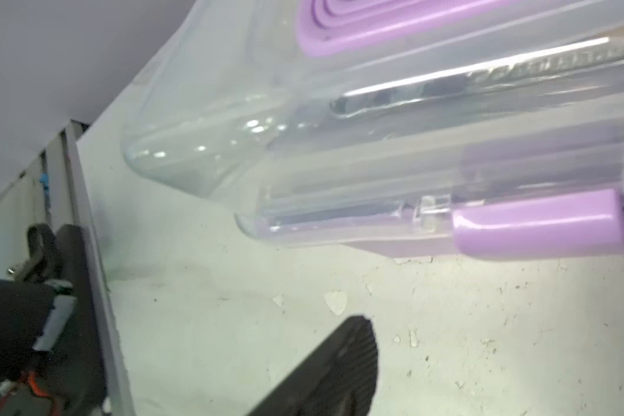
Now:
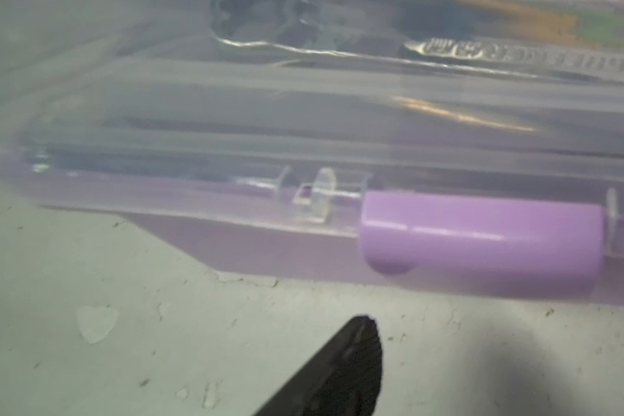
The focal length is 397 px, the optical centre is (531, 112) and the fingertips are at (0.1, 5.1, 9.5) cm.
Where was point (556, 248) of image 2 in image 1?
[587, 227]
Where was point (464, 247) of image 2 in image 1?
[524, 236]
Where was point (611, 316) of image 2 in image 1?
out of view
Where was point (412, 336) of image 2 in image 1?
[532, 282]
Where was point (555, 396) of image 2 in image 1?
out of view
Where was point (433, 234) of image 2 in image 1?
[501, 230]
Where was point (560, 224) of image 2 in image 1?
[586, 209]
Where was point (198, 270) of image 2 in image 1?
[382, 259]
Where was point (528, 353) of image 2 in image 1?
[623, 283]
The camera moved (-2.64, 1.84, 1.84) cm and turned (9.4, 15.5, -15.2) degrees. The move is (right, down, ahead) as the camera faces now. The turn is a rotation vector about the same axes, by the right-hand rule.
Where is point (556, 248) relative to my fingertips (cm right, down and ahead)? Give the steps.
In image 1: (587, 227)
Lens distortion: small
With the camera's turn undone = (587, 227) rotated by (-9.4, -15.5, 15.2) degrees = (436, 300)
Parallax in x = 436 - 556 = -120 px
Pixels from centre = 436 - 531 = -95 px
Depth = (focal length * move right - pixels from centre * move ahead) / parallax = (397 * (-2.64) - (-95) * 1.84) / (-120) = (-1048.08 - (-174.8)) / (-120) = -873.28 / (-120) = 7.3 cm
Right of the camera ~ 0.5 cm
Down from the camera ~ 2.3 cm
From the fingertips = (right, down, depth) - fingertips = (0.5, 2.3, 7.3) - (0.1, 5.1, 9.5) = (0.4, -2.8, -2.2) cm
Between the fingers? no
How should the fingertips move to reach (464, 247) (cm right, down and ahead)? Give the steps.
In image 1: (524, 236)
Lens distortion: small
With the camera's turn undone = (524, 236) rotated by (-9.4, -15.5, 15.2) degrees = (363, 299)
Parallax in x = 363 - 464 = -101 px
Pixels from centre = 363 - 531 = -168 px
Depth = (focal length * move right - pixels from centre * move ahead) / parallax = (397 * (-2.64) - (-168) * 1.84) / (-101) = (-1048.08 - (-309.12)) / (-101) = -738.96 / (-101) = 7.3 cm
Right of the camera ~ -1.3 cm
Down from the camera ~ 2.3 cm
From the fingertips = (right, down, depth) - fingertips = (-1.3, 2.3, 7.3) - (0.1, 5.1, 9.5) = (-1.4, -2.8, -2.2) cm
Between the fingers? no
